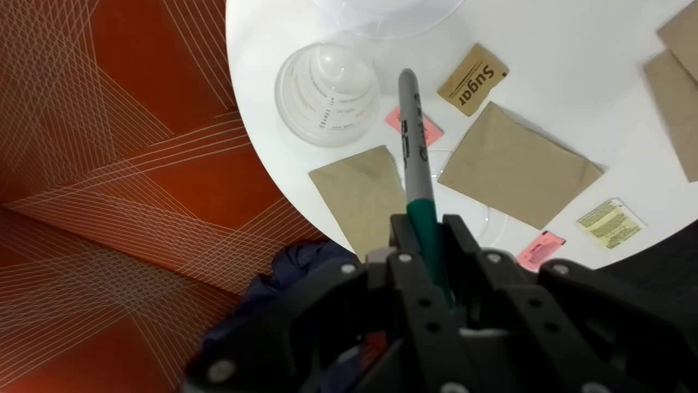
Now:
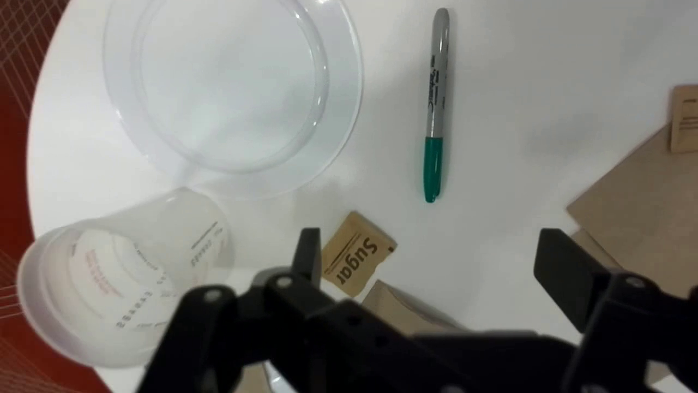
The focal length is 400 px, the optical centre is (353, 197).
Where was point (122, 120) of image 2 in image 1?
out of view
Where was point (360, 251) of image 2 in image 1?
[480, 76]
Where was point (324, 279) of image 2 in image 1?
[447, 102]
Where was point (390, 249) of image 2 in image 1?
[504, 74]
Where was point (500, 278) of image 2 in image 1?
[591, 96]
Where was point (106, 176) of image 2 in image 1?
[283, 24]
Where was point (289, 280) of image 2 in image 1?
on the gripper
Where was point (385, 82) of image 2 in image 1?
out of view
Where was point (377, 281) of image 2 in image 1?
[489, 103]
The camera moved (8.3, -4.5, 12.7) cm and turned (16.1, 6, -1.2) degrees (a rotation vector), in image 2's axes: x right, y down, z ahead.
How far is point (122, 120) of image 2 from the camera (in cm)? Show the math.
In image 1: out of view, so can't triangulate
Depth ≈ 30.7 cm
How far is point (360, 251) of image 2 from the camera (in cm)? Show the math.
In image 1: (480, 76)
Lens distortion: small
With the camera's turn undone = (480, 76) rotated by (-16.1, -6, 1.2) degrees = (432, 196)
Parallax in x = 432 - 360 = 72 px
Pixels from centre = 432 - 353 = 79 px
Depth = (focal length · move right - pixels from centre · move ahead) / parallax = (400 · 8.3 - 79 · 12.7) / 72 = (3320 - 1003.3) / 72 = 2316.7 / 72 = 32.2 cm
